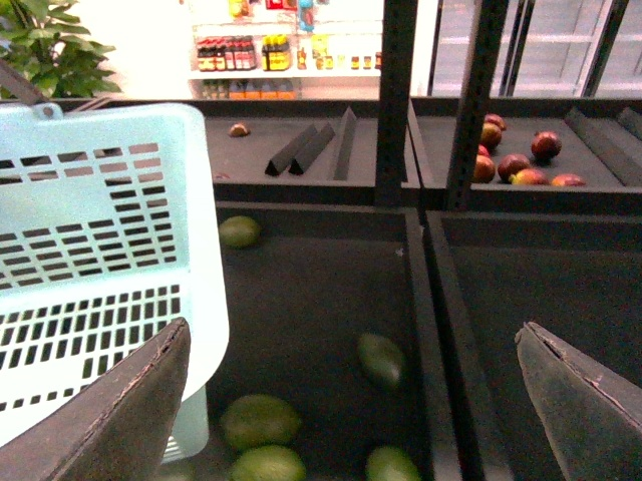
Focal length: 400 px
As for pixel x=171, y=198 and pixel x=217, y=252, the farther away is pixel x=171, y=198.
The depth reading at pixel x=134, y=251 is 43.5 centimeters.
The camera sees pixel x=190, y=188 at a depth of 28.6 centimeters.
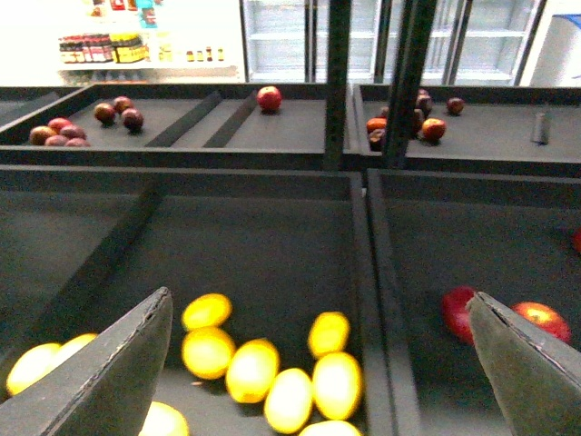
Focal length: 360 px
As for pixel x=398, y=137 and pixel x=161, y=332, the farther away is pixel x=398, y=137.
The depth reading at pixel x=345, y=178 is 87.8 centimeters.
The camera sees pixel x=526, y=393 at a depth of 8.0 centimeters.
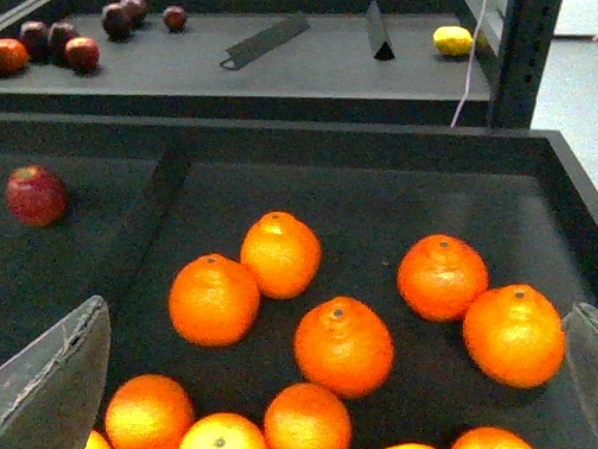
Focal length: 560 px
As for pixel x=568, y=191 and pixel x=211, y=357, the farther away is pixel x=568, y=191.
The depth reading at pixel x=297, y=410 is 47.2 centimeters.
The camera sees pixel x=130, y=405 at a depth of 48.2 centimeters.
